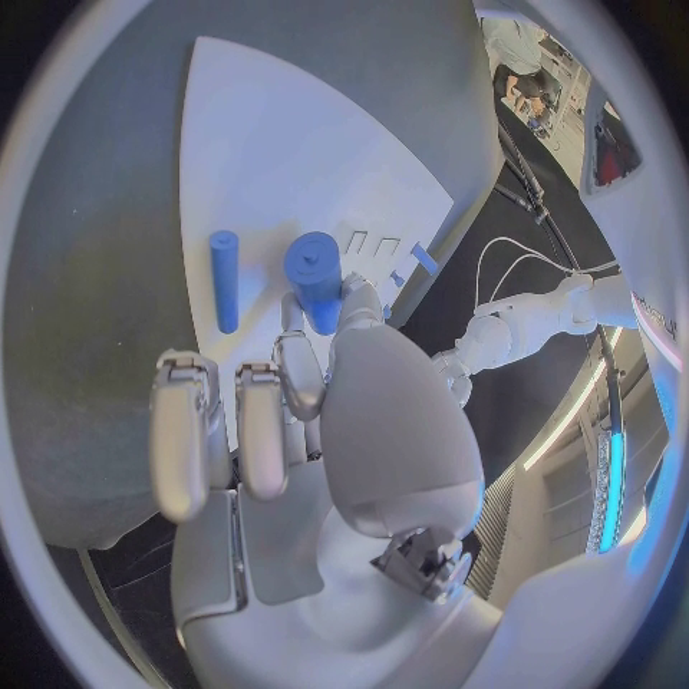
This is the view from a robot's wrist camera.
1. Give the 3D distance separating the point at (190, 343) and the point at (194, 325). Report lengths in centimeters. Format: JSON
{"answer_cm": 1.6}
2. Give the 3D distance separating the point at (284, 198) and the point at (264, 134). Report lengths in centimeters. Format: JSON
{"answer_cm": 3.3}
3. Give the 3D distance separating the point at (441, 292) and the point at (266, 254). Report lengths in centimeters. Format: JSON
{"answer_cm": 80.1}
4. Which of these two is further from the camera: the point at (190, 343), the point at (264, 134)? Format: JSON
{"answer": "point at (190, 343)"}
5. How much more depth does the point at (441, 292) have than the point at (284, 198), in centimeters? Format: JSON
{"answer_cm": 64.5}
